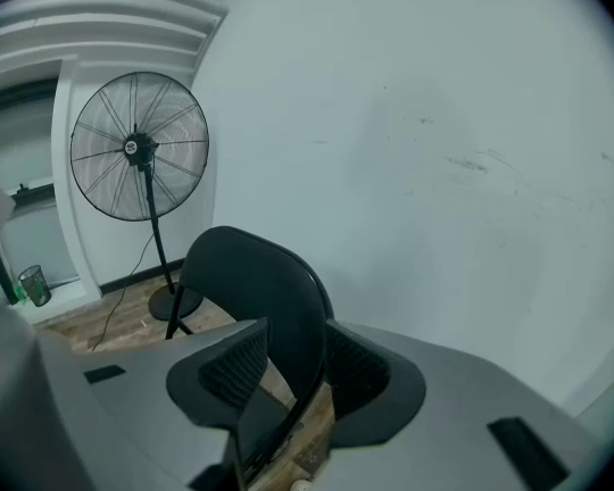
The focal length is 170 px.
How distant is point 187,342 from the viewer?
0.07 m

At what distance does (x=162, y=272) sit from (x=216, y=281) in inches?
56.25

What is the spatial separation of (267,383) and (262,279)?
736 mm

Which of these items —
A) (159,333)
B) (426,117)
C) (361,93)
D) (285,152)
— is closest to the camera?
(426,117)

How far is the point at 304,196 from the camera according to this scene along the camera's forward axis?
537 mm

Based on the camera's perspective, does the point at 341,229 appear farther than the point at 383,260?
Yes

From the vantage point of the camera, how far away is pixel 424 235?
35.8 cm

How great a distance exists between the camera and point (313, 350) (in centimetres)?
23.7

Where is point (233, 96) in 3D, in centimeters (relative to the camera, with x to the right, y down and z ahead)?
(-34.5, -72.0, 62.1)

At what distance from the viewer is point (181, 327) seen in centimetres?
42.9

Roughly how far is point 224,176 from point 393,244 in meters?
0.84

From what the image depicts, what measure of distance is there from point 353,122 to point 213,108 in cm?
89.9

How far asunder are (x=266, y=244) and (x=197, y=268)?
214mm

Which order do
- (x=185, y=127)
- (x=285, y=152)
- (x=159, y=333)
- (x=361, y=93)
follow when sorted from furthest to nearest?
(x=159, y=333) → (x=185, y=127) → (x=285, y=152) → (x=361, y=93)

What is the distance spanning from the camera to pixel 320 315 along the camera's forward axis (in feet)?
0.77

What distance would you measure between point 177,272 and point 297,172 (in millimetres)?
1481

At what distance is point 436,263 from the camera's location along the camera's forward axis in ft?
1.17

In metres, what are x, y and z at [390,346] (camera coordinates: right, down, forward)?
(0.041, 0.049, 0.073)

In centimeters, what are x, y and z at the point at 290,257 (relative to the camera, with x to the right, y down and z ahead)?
(-2.6, 1.9, 27.1)

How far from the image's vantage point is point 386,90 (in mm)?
306

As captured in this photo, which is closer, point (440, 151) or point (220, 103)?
point (440, 151)

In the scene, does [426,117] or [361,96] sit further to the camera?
[361,96]

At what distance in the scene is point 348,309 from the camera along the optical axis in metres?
0.54
